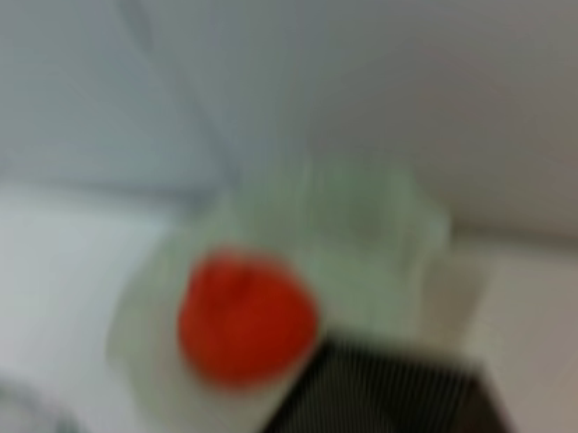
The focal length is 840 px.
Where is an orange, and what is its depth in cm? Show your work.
Location: (245, 317)
Edge pixels: (177, 313), (314, 333)
Size in pixels = sqrt((314 - 177)^2 + (333 - 313)^2) = 138 px
Actual size: about 8.1 cm
Depth = focal length * actual size / size in pixels = 840 * 8.1 / 138 = 49.3 cm
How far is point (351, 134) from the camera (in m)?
0.54
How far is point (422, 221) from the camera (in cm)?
48.6
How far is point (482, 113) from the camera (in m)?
0.46
